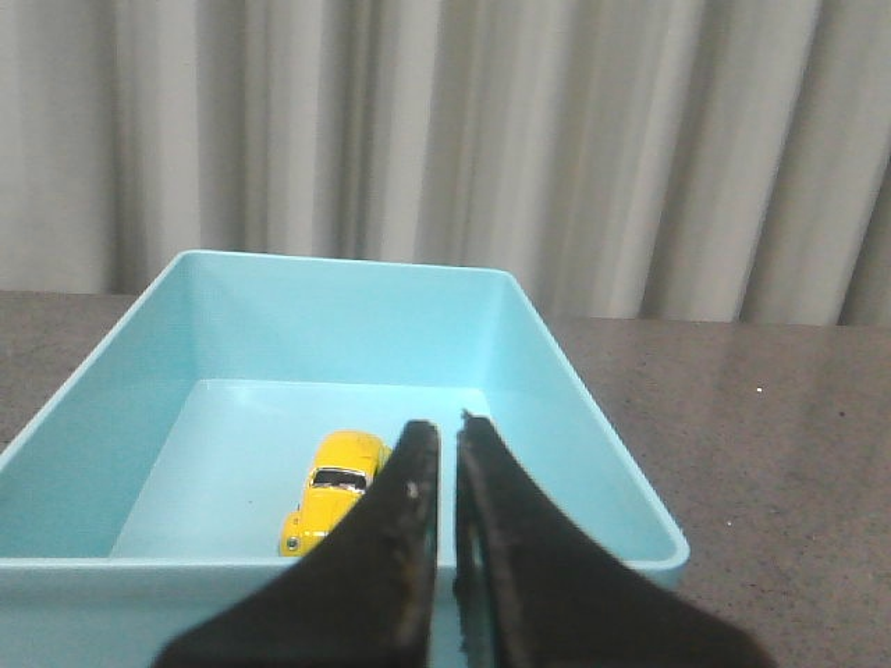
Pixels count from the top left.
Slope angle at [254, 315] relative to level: 89°
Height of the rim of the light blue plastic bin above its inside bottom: 9.7 cm
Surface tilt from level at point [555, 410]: 88°
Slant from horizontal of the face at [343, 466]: 9°
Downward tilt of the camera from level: 23°
